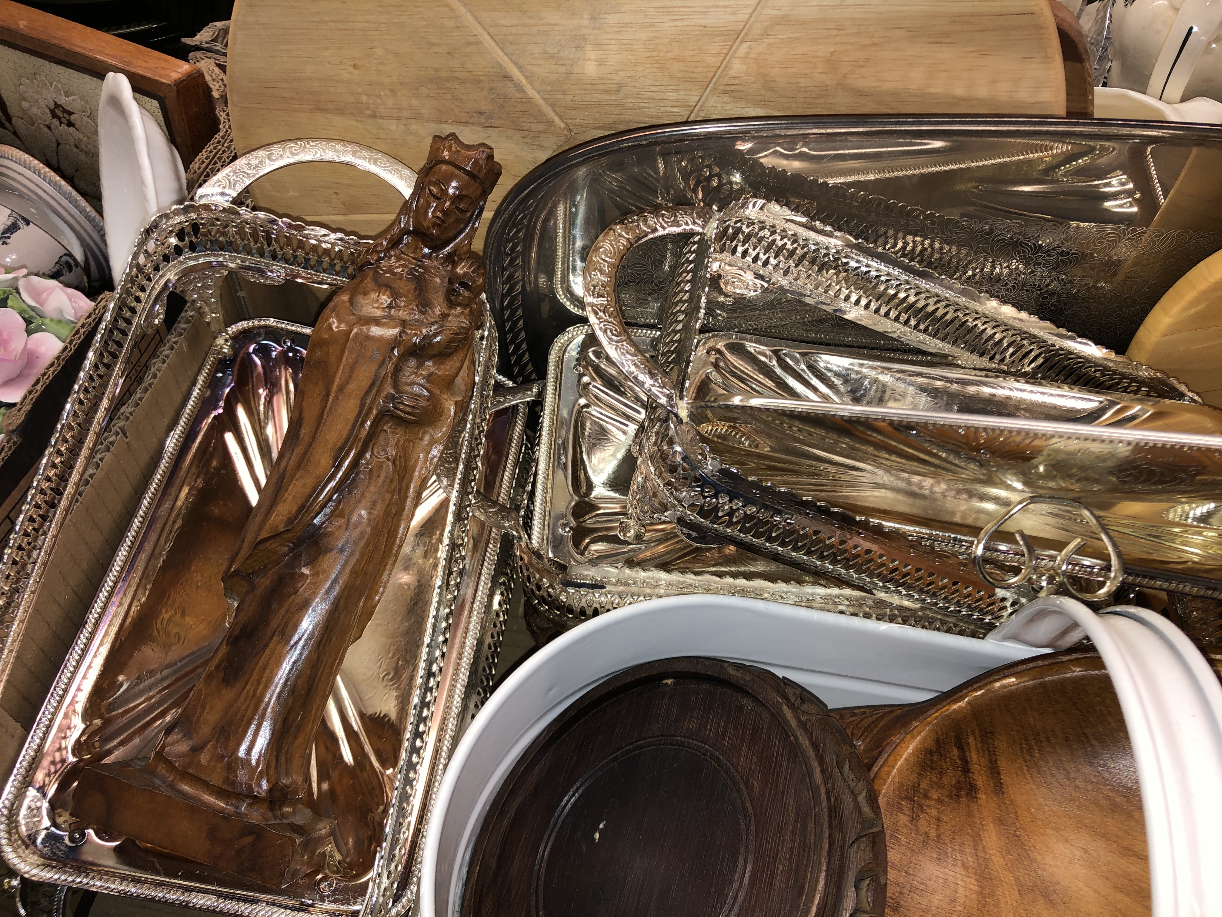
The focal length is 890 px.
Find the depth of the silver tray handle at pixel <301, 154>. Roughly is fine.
502 mm.

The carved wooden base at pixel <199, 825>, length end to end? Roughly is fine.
120 mm.

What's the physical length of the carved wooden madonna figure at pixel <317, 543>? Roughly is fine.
341 mm.

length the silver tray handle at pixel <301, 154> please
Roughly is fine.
124 mm.

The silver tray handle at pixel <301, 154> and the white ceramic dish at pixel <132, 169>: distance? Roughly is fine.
133 mm.

